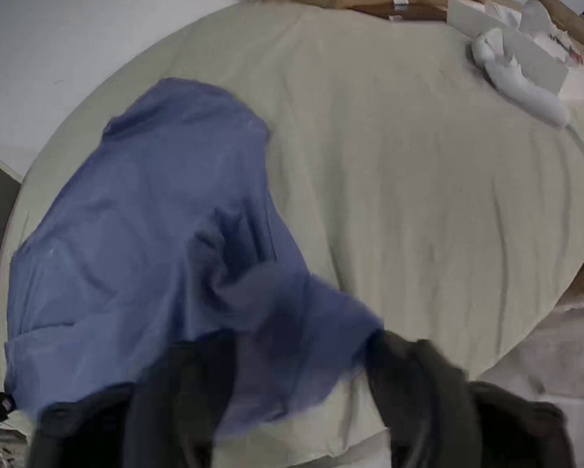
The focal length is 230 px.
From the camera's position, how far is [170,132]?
27.0 centimetres

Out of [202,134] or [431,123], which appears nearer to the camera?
[431,123]

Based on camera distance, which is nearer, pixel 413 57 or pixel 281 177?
pixel 281 177

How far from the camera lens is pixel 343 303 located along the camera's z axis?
14.9 centimetres

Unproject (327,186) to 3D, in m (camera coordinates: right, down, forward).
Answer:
(0.026, -0.035, 0.167)

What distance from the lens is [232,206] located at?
0.207m

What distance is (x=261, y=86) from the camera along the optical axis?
0.242m

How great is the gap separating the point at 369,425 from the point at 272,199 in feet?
0.593

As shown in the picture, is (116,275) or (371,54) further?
(371,54)

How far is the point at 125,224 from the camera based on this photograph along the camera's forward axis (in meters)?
0.226

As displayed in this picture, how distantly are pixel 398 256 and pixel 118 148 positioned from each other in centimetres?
38.4

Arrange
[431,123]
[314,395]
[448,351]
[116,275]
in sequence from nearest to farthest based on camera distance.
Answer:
[448,351] < [314,395] < [431,123] < [116,275]

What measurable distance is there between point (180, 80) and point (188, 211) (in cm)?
29.6

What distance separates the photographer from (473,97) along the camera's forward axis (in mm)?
175

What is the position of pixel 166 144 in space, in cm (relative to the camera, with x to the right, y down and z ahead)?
(-16.3, -11.5, 25.9)

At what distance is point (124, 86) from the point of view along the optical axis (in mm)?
435

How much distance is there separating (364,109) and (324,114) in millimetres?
38

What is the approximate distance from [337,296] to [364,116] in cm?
15.7

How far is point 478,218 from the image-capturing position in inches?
5.17

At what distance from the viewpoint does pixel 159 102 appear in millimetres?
302

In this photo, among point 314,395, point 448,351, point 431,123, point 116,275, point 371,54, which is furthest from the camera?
point 371,54

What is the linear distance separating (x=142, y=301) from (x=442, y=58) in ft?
1.527

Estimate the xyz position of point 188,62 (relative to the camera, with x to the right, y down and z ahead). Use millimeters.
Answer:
(-208, -340, 351)
